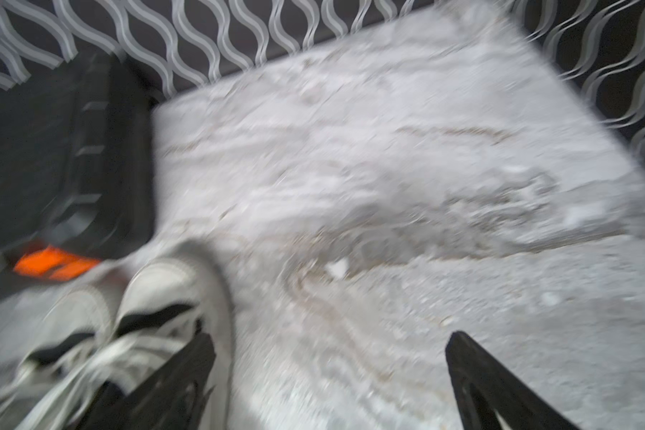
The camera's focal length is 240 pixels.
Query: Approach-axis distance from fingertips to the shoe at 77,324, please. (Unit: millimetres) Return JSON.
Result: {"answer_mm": 87}
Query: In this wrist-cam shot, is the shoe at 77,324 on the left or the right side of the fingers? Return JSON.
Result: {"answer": "left"}
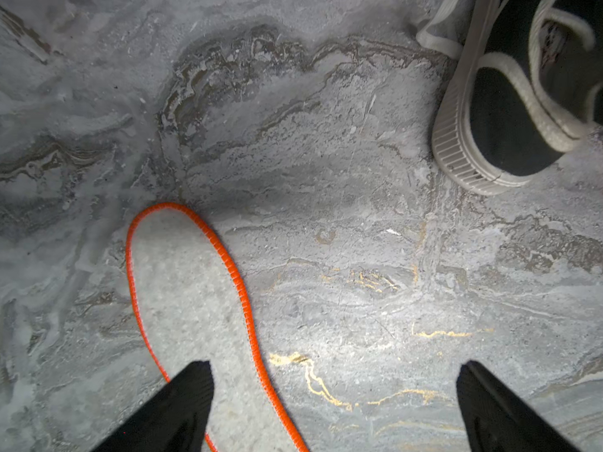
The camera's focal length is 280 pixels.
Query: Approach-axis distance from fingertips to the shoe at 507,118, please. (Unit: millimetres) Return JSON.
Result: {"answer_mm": 114}
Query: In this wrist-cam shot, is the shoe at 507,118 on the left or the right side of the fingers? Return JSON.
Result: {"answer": "right"}
